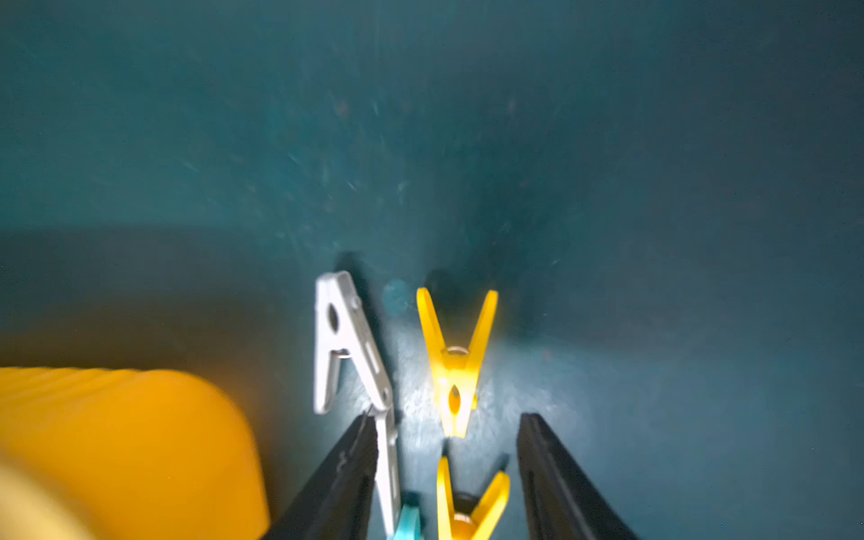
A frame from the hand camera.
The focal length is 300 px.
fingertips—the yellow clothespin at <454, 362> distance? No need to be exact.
0.03 m

